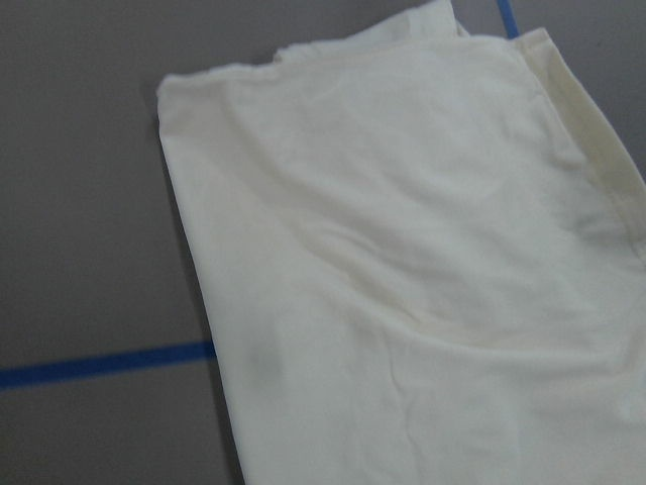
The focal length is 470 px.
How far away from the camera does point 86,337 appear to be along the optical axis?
0.238m

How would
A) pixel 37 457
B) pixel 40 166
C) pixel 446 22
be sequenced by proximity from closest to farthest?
1. pixel 37 457
2. pixel 40 166
3. pixel 446 22

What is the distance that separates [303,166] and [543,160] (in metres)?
0.166

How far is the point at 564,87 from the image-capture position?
1.086ft

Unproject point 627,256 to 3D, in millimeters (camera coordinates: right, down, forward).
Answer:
(202, 7, 311)

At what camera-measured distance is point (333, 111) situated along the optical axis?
0.932ft

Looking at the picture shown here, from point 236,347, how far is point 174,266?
0.185 ft

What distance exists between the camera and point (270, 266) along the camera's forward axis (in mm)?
255

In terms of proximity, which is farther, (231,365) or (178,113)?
(178,113)

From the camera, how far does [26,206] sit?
9.86 inches

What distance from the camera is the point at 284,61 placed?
28.6 centimetres

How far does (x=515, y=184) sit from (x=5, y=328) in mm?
302

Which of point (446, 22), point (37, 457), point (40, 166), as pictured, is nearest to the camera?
point (37, 457)

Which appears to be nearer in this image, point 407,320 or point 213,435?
point 213,435

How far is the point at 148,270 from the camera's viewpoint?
0.830 feet

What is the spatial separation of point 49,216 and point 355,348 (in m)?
0.179

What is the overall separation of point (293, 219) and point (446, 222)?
9.2cm

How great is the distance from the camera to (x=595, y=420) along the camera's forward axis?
26.8 centimetres

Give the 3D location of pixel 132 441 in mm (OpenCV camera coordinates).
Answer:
(-93, 96, 230)

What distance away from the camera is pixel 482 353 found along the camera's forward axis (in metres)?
0.262

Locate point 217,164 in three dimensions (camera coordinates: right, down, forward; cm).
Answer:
(-6.1, -4.6, 26.9)

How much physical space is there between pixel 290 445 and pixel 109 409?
9.1 cm

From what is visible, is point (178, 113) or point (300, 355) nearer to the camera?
point (300, 355)
